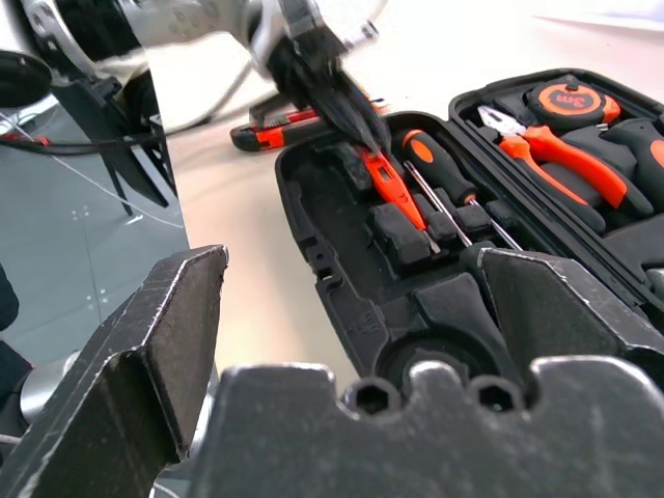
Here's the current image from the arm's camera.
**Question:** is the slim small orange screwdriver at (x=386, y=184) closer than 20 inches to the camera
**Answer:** Yep.

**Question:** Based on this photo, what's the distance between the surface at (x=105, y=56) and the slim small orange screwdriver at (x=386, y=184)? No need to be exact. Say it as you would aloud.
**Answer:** Nine inches.

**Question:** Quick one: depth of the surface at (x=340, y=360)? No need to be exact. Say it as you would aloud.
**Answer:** Nine inches.

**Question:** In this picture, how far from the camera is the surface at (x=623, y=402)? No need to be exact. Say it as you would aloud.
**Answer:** Two inches.

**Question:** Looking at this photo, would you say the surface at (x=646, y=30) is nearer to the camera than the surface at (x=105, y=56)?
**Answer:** Nope.

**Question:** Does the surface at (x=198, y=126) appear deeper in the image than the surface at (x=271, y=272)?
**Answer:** Yep.

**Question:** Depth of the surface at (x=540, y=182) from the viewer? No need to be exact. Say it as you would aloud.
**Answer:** Ten inches.

